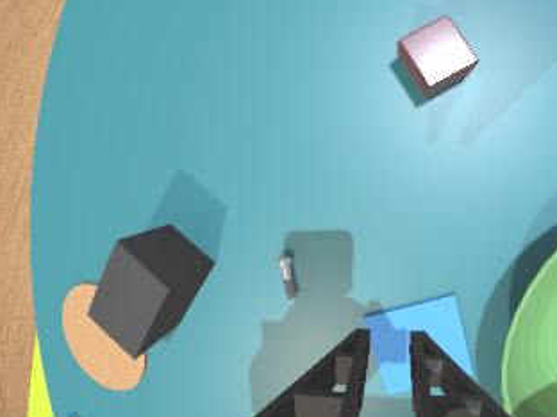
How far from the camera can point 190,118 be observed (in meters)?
0.258

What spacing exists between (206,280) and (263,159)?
91mm

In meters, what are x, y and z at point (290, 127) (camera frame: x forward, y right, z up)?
(0.238, 0.006, 0.049)

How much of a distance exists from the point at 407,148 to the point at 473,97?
0.051 m

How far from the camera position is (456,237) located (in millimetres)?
215

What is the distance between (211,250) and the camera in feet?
0.863

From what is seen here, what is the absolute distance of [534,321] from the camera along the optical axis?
193 mm

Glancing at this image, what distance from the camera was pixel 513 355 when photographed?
186 millimetres

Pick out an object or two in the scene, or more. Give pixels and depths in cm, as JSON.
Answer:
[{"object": "bolt", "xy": [286, 277], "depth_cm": 24.1}, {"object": "cube", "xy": [436, 56], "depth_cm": 18.0}, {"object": "tile", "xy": [397, 332], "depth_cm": 22.8}, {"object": "block", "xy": [149, 287], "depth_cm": 21.0}, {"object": "coaster", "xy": [97, 344], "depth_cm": 30.5}]

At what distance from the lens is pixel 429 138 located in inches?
8.44

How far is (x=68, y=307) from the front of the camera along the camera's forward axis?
0.310 metres

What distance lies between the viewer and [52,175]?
0.303 meters

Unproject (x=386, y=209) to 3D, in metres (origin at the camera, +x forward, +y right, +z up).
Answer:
(0.226, 0.064, 0.000)

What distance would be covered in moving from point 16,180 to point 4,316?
2.333 ft
